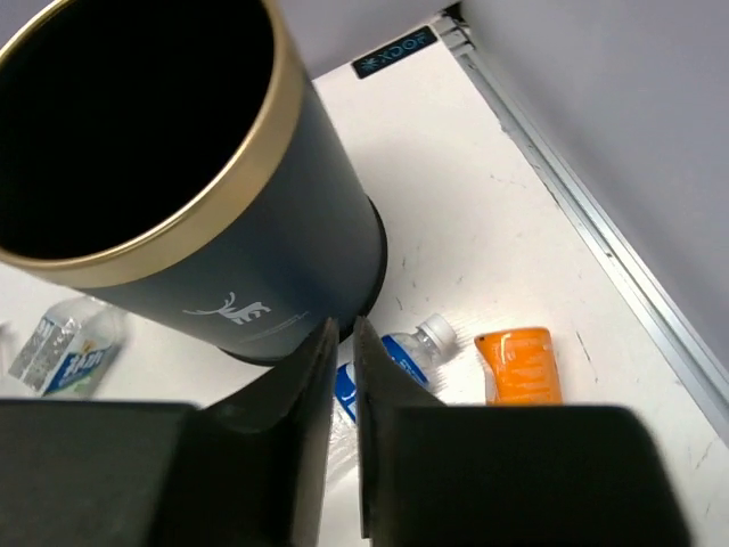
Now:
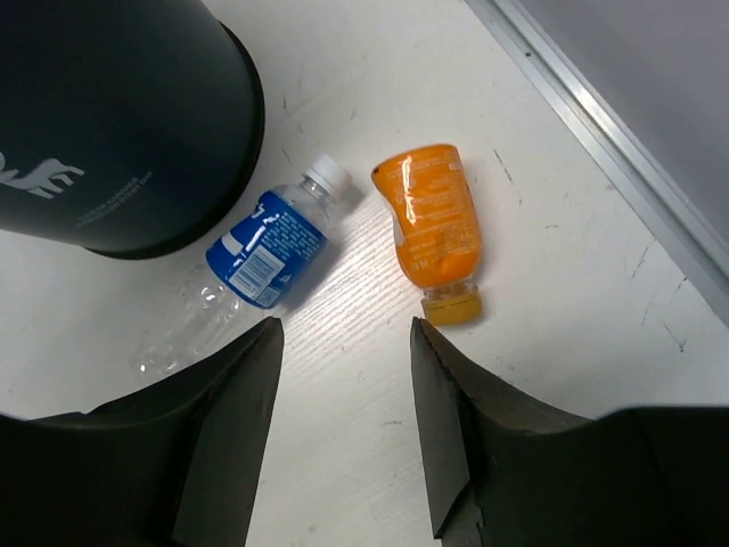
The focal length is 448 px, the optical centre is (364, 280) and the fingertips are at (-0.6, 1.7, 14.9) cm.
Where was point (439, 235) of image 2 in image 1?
[530, 402]
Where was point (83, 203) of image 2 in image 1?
[255, 327]
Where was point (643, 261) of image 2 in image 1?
[706, 455]
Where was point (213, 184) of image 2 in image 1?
[341, 318]
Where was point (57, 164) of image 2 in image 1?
[258, 305]
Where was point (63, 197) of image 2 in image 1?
[247, 324]
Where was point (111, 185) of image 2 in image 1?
[279, 318]
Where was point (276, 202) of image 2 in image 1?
[396, 348]
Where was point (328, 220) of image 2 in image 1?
[431, 366]
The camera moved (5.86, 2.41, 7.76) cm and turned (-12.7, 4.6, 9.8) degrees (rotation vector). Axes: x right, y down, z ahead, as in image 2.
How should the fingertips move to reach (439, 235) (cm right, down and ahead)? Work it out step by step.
Match in image 1: (530, 402)
Lens distortion: small
Without the rotation = (530, 402) rotated by (12.7, -4.6, -9.8) degrees = (495, 273)
Parallax in x = 495 - 439 = 56 px
Pixels from centre = 495 - 364 = 131 px
Depth = (focal length * move right - pixels from centre * move ahead) / parallax = (448 * 5.86 - 131 * 7.76) / 56 = (2625.28 - 1016.56) / 56 = 1608.72 / 56 = 28.7 cm
Right of the camera = (x - centre x) * depth / focal length = (439 - 364) * 28.7 / 448 = 4.8 cm
Down from the camera = (y - centre y) * depth / focal length = (235 - 280) * 28.7 / 448 = -2.9 cm
Offset = (right, down, depth) - fingertips = (4.8, -2.9, 28.7) - (-0.6, 1.7, 14.9) = (5.4, -4.6, 13.8) cm
Between the fingers? no
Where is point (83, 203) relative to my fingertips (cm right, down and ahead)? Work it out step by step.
Match in image 1: (255, 327)
Lens distortion: small
Without the rotation = (255, 327) rotated by (12.7, -4.6, -9.8) degrees = (218, 249)
Parallax in x = 218 - 83 = 135 px
Pixels from centre = 218 - 364 = -146 px
Depth = (focal length * move right - pixels from centre * move ahead) / parallax = (448 * 5.86 - (-146) * 7.76) / 135 = (2625.28 - (-1132.96)) / 135 = 3758.24 / 135 = 27.8 cm
Right of the camera: about -17.7 cm
Down from the camera: about -4.9 cm
Offset = (right, down, depth) - fingertips = (-17.7, -4.9, 27.8) - (-0.6, 1.7, 14.9) = (-17.1, -6.6, 12.9) cm
Between the fingers? no
